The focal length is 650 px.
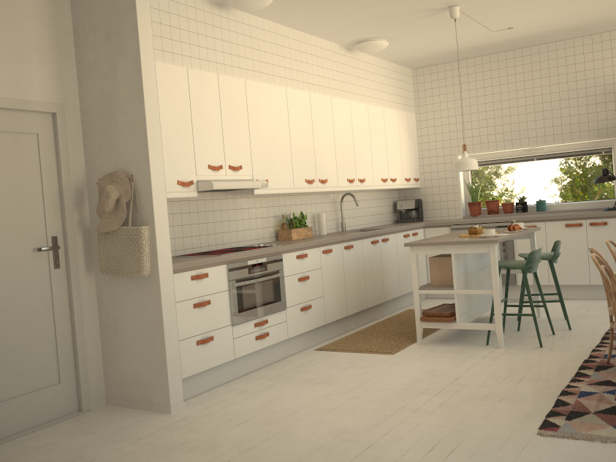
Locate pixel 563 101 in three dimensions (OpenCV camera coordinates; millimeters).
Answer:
(2929, -1490, 7371)

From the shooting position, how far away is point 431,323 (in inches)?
212

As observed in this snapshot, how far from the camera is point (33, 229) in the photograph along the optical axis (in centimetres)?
409

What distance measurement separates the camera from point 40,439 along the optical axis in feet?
12.6

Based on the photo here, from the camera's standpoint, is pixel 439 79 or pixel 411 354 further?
pixel 439 79

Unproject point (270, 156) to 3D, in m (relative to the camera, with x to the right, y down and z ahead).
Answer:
(-0.32, -0.64, 5.62)

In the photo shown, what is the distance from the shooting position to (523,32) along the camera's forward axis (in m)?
6.83

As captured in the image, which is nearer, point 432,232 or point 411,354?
point 411,354

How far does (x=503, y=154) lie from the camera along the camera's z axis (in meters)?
7.93

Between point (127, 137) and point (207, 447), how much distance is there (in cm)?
198

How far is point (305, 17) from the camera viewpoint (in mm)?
5684

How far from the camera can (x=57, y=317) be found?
4.20 metres

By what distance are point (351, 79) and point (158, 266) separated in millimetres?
3671

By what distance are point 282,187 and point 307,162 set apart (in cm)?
50

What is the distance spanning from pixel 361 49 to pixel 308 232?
2021 mm

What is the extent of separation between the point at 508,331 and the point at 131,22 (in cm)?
396

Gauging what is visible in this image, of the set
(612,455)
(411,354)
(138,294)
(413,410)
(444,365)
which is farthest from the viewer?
(411,354)

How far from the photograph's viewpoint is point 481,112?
7885 mm

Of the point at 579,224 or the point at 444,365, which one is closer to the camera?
the point at 444,365

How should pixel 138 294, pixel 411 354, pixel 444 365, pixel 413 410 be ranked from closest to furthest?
1. pixel 413 410
2. pixel 138 294
3. pixel 444 365
4. pixel 411 354

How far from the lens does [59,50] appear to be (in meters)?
4.26

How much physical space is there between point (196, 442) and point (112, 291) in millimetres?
1286

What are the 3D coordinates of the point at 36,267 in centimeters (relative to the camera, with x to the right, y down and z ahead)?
(-170, 23, 410)
